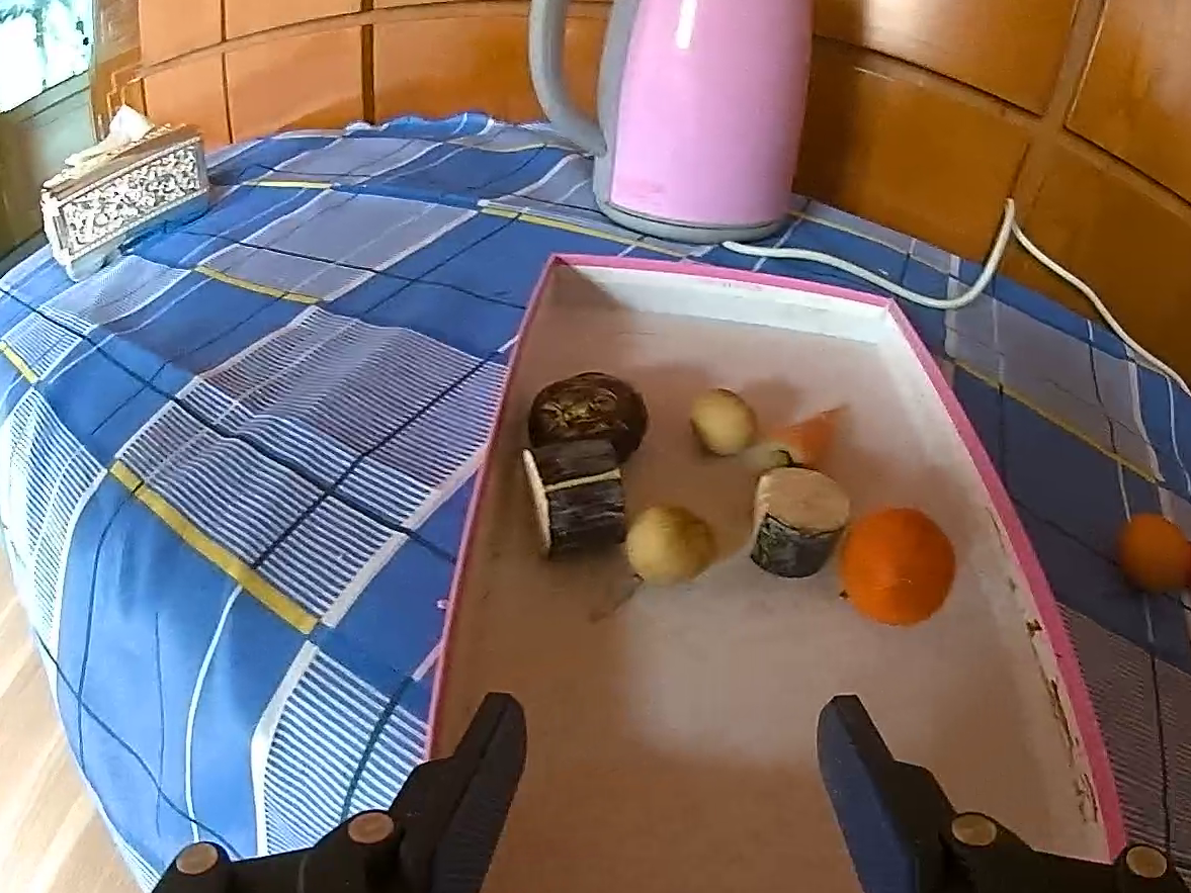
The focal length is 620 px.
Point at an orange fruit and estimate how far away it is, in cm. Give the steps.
Location: (896, 563)
Edges: (897, 508), (897, 624)
Size in pixels = 624 − 508 = 116 px
Actual size ≈ 3.6 cm
Distance from the camera = focal length × actual size ÷ size in pixels = 620 × 3.6 ÷ 116 = 19.2 cm
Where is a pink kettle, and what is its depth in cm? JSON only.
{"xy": [704, 62], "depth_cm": 29.3}
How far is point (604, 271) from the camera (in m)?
0.293
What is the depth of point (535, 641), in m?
0.179
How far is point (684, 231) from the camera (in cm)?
37.4
